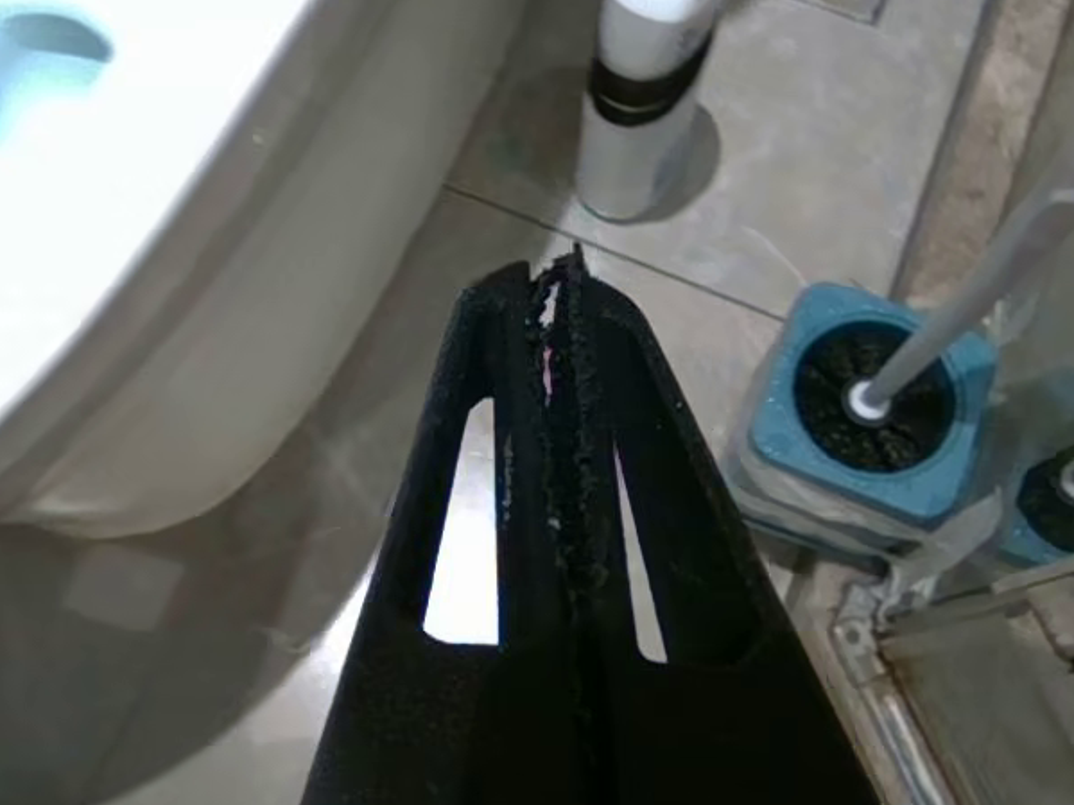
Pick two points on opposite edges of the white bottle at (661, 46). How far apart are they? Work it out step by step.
Physical size ~ 6.1 cm
Edge pixels: (597, 30), (705, 57)
Size in pixels = sqrt((705 - 597)**2 + (57 - 30)**2) = 111 px
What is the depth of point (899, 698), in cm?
64.3
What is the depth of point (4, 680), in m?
0.72
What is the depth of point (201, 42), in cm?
37.4
